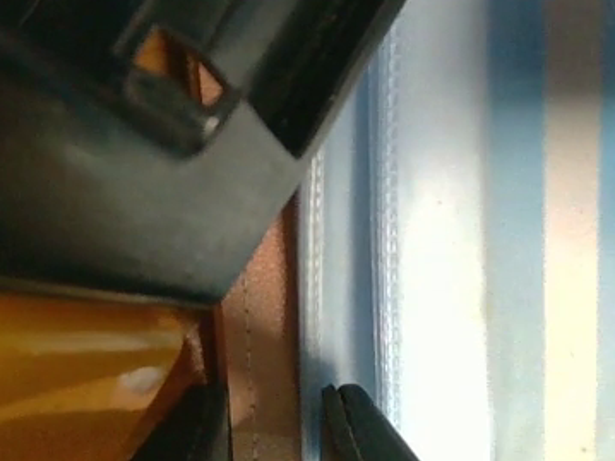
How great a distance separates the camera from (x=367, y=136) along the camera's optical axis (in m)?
0.084

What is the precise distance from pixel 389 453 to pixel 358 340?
0.072 ft

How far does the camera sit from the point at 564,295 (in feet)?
0.333

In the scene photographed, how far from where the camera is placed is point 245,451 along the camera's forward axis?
0.095 m

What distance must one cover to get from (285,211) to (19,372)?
0.130 ft

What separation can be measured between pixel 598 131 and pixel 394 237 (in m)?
0.034

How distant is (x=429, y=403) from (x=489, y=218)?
27 mm

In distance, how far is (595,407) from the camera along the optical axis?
109 millimetres

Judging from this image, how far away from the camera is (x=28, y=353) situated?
0.084 m

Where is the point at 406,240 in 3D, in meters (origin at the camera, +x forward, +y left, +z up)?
(0.090, -0.013, -0.001)

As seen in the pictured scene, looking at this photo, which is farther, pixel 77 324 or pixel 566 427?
pixel 566 427

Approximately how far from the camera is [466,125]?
0.089m

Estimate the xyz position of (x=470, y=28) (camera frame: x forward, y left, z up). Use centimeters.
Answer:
(8.5, -2.1, 2.6)

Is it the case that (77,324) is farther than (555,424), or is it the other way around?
(555,424)

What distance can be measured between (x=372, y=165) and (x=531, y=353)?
3.9 cm

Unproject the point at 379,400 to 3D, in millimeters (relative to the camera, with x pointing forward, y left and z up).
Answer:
(96, -10, -23)

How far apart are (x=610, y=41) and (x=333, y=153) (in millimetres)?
43

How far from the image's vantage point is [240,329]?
0.089 m

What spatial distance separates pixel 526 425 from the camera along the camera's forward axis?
10.5 centimetres

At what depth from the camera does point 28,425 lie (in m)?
0.086
